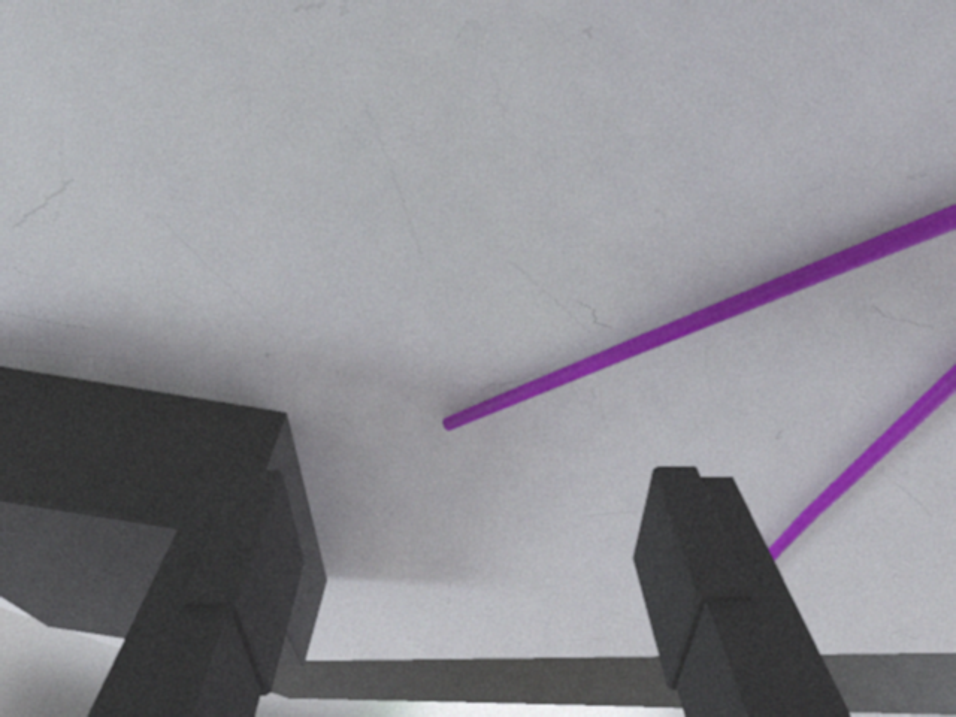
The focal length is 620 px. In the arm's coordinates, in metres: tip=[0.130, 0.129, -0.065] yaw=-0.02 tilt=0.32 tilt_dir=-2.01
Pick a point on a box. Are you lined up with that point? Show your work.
Box: pixel (126, 495)
Where the gripper would land: (488, 376)
Gap right in the image ≈ -0.079 m
Gap up in the image ≈ -0.021 m
Image right, in the arm's axes = (cos(yaw), sin(yaw)) = (cos(-0.02), sin(-0.02)) = (1.000, -0.020)
Image up, in the arm's axes = (-sin(yaw), cos(yaw)) = (0.020, 1.000)
Move = gap right × image right + gap up × image up = -0.079 × (1.000, -0.020) + (-0.021) × (0.020, 1.000) = (-0.079, -0.019) m
Target = tip + move = (0.130, 0.129) + (-0.079, -0.019) = (0.051, 0.110) m
Distance to move = √((-0.079)² + (-0.019)²) = 0.081 m
Lined up (within 0.02 m)? 0.081 ≥ 0.02, so no
